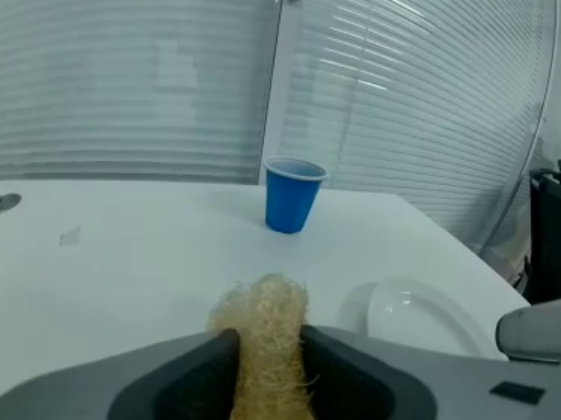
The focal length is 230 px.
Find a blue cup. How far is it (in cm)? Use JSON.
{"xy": [293, 196], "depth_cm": 23.8}
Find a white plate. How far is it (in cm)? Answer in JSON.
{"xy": [424, 318], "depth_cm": 17.3}
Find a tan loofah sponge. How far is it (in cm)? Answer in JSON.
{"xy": [273, 389], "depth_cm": 9.2}
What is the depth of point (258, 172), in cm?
42.5
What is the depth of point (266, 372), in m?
0.09
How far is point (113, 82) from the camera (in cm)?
30.6
